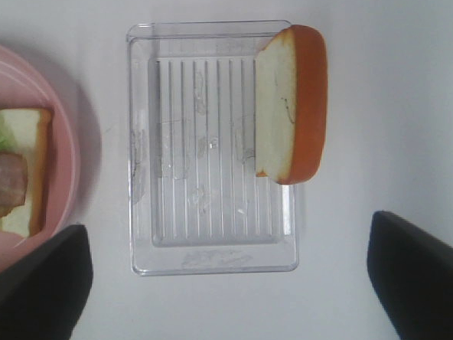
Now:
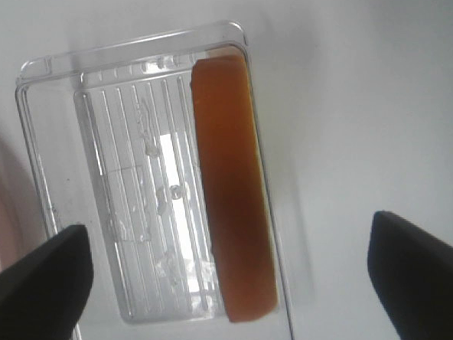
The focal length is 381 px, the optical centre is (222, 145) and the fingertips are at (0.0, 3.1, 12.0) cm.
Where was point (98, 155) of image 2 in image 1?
[157, 109]
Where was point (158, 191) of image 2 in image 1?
[199, 141]
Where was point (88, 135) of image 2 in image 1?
[153, 92]
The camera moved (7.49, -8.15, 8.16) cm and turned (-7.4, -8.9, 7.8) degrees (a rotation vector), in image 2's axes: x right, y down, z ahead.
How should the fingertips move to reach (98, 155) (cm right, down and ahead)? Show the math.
In image 1: (157, 109)
Lens distortion: small
With the camera's turn undone = (157, 109) rotated by (7.4, 8.9, -7.8) degrees = (208, 65)
Shift in x = 208 - 98 = 110 px
Pixels from centre = 208 - 222 = -14 px
Depth = (focal length * move right - pixels from centre * move ahead) / shift = (381 * 7.49 - (-14) * 8.16) / 110 = (2853.69 - (-114.24)) / 110 = 2967.93 / 110 = 27.0 cm
Right of the camera = (x - centre x) * depth / focal length = (98 - 222) * 27.0 / 381 = -8.8 cm
Down from the camera = (y - centre y) * depth / focal length = (155 - 145) * 27.0 / 381 = 0.7 cm
From the fingertips = (right, down, depth) - fingertips = (-8.8, 0.7, 27.0) - (0.0, 3.1, 12.0) = (-8.8, -2.4, 15.0) cm
Is that point where the fingertips would close? no
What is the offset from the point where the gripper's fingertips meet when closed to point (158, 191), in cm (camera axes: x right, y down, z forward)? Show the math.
In image 1: (199, 141)
Lens distortion: small
With the camera's turn undone = (199, 141) rotated by (7.4, 8.9, -7.8) degrees = (255, 91)
Shift in y = 91 - 191 = -100 px
Pixels from centre = 91 - 145 = -54 px
Depth = (focal length * move down - pixels from centre * move ahead) / shift = (381 * (-8.15) - (-54) * 8.16) / (-100) = (-3105.15 - (-440.64)) / (-100) = -2664.51 / (-100) = 26.6 cm
Right of the camera = (x - centre x) * depth / focal length = (158 - 222) * 26.6 / 381 = -4.5 cm
Down from the camera = (y - centre y) * depth / focal length = (191 - 145) * 26.6 / 381 = 3.2 cm
From the fingertips = (right, down, depth) - fingertips = (-4.5, 3.2, 26.6) - (0.0, 3.1, 12.0) = (-4.5, 0.1, 14.6) cm
Is that point where the fingertips would close? no
